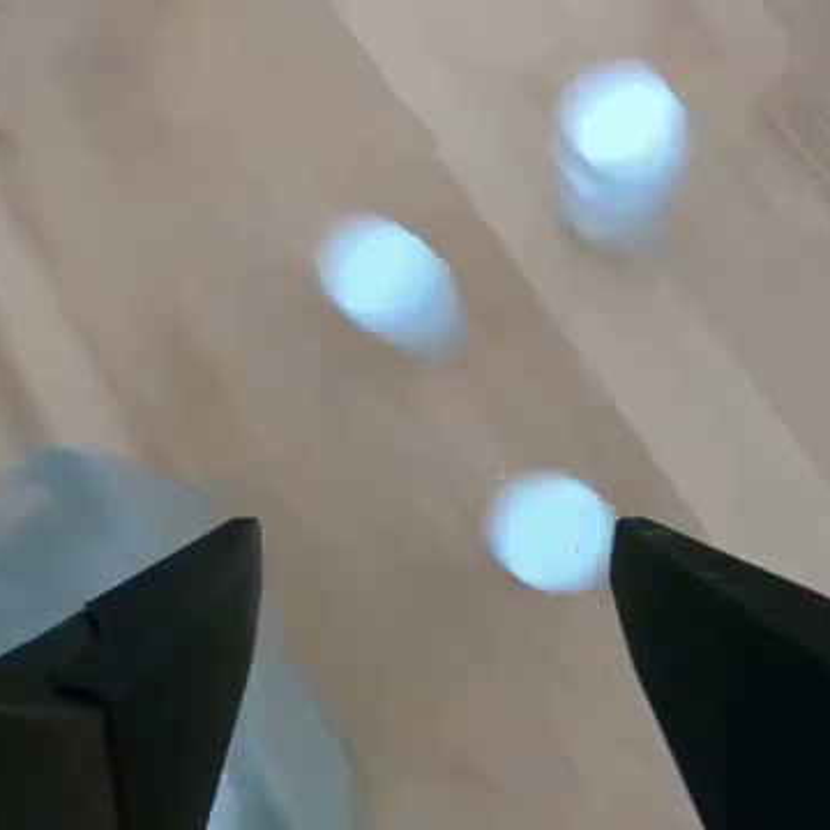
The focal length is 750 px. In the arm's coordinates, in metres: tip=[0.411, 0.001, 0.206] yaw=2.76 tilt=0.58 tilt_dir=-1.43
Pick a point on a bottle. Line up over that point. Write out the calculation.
Bottle: at (552, 531)
Where the gripper would land: (530, 529)
Offset right in the picture: about 0.007 m
Offset up in the picture: about -0.001 m
Picture right, in the arm's axes = (cos(yaw), sin(yaw)) = (cos(2.76), sin(2.76)) = (-0.928, 0.372)
Picture up, in the arm's axes = (-sin(yaw), cos(yaw)) = (-0.372, -0.928)
Move = offset right * picture right + offset up * picture up = 0.007 * (-0.928, 0.372) + (-0.001) * (-0.372, -0.928) = (-0.006, 0.004) m
Goal = tip + move = (0.411, 0.001) + (-0.006, 0.004) = (0.405, 0.005) m
Length of the move = sqrt((-0.006)^2 + 0.004^2) = 0.007 m
Lined up before moving (within 0.02 m)? 0.007 < 0.02, so yes
